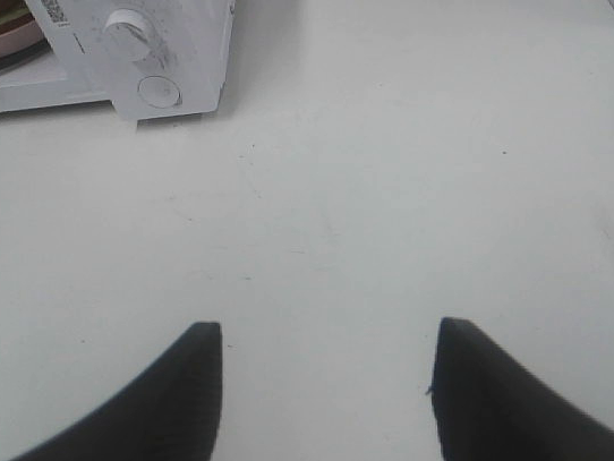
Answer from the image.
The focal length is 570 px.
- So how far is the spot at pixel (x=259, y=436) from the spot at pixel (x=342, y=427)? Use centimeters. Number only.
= 5.1
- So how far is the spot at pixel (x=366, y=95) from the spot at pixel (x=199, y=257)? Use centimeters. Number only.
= 22.4
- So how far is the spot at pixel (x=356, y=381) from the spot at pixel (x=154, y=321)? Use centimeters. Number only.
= 15.4
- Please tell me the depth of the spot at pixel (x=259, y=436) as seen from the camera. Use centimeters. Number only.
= 35.7
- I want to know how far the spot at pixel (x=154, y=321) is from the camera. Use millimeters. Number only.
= 418
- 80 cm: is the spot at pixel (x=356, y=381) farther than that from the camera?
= no
